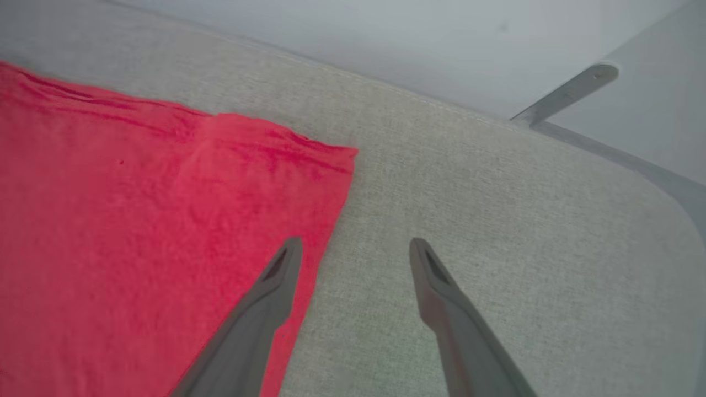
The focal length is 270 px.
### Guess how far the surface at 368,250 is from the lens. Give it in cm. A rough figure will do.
19 cm.

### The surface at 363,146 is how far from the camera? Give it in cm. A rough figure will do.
20 cm.

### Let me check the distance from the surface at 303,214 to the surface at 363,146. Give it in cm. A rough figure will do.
7 cm.

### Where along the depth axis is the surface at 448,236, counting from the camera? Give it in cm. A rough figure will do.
20 cm.

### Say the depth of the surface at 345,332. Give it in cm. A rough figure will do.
17 cm.

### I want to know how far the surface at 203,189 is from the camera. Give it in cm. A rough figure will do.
18 cm.

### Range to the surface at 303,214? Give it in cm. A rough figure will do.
19 cm.

